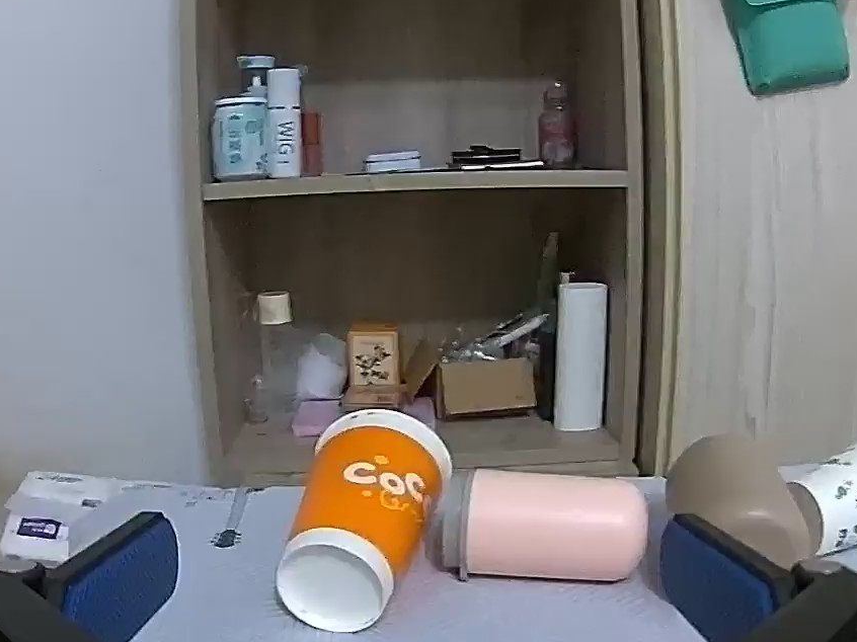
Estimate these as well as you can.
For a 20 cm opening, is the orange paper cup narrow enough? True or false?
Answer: true
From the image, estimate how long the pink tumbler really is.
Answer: approximately 11.8 cm
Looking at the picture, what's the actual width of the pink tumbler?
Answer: approximately 6.1 cm
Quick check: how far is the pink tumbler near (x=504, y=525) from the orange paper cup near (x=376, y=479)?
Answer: approximately 7.6 cm
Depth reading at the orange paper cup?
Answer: approximately 42.0 cm
